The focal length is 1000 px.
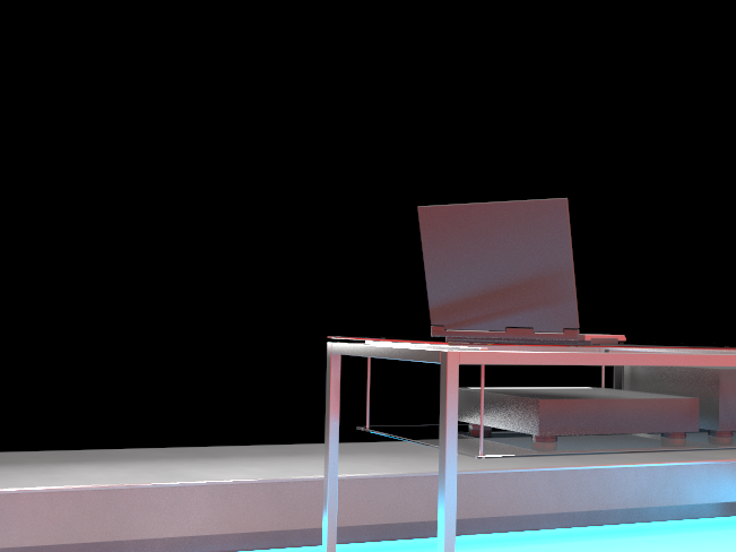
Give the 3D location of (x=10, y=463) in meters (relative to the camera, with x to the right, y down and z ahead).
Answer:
(-1.14, 0.60, 3.15)

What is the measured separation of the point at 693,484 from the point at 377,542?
1.21 m

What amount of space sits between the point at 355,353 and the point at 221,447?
5.47 ft

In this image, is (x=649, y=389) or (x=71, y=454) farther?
(x=71, y=454)

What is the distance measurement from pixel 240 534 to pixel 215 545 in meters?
0.09

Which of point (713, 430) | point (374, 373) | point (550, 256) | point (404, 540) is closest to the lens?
point (550, 256)

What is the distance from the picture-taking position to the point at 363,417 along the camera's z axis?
4.00 m

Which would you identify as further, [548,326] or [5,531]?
[5,531]

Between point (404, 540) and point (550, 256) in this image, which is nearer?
point (550, 256)

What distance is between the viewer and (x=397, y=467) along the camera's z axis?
3316mm

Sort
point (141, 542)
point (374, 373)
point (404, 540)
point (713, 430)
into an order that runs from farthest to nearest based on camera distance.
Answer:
point (374, 373) > point (404, 540) > point (141, 542) > point (713, 430)

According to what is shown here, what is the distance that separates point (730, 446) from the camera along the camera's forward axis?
2165 mm

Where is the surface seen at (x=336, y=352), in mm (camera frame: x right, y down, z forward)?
(-73, 174, 2285)

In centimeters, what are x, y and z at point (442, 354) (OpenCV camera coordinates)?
(14, 14, 185)

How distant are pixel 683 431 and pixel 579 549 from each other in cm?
119

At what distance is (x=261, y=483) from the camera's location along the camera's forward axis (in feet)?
9.71

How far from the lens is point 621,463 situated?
11.8 ft

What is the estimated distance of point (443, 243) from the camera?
2.14 meters

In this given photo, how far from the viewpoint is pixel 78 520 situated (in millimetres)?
2724

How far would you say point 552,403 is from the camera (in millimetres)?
2125

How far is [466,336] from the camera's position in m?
2.15

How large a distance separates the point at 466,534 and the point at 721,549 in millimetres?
846

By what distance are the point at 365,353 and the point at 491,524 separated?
162cm
